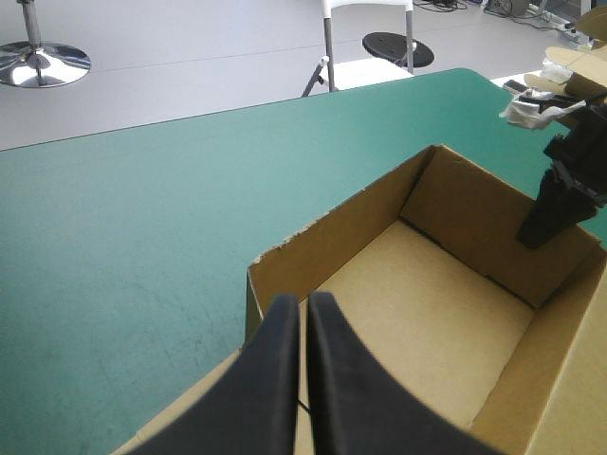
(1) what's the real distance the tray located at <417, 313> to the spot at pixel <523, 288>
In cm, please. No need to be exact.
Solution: 12 centimetres
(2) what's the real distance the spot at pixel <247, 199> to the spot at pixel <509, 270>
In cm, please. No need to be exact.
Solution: 30 centimetres
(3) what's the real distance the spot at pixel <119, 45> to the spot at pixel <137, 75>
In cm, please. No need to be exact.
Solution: 34 centimetres
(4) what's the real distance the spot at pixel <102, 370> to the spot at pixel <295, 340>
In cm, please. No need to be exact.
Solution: 34 centimetres
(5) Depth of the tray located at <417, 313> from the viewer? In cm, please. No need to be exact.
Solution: 46 centimetres
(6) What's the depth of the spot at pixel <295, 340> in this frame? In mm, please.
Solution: 95 millimetres
